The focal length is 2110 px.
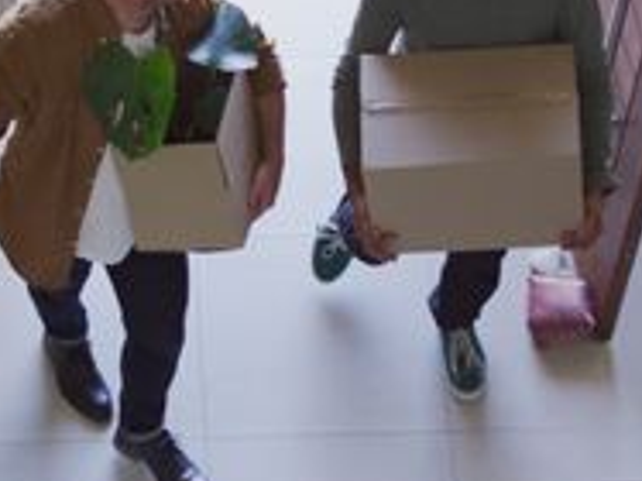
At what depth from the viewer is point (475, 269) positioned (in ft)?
13.5

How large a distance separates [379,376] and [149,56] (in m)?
1.28

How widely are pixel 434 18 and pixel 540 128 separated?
0.26 m

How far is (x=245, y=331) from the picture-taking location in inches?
172

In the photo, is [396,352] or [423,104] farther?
[396,352]

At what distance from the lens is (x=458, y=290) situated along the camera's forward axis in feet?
13.7

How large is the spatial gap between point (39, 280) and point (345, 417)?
2.88ft

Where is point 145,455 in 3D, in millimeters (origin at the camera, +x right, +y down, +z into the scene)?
(-336, 411, 4053)

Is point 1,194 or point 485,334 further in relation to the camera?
point 485,334

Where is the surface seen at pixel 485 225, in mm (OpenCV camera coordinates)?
(292, -28, 3742)

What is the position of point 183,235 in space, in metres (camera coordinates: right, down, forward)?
(-0.23, -0.01, 3.50)

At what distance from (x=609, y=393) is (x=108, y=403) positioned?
1.03m

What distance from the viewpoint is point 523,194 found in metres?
3.69

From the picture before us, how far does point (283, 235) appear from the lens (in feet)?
14.9

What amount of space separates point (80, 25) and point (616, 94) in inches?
55.0

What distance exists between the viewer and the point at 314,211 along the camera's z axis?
4594 millimetres

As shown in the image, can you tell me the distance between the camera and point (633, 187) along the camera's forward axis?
161 inches

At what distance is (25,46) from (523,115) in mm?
882

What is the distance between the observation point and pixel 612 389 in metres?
4.37

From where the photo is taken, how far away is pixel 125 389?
393 cm

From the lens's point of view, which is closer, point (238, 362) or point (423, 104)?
point (423, 104)
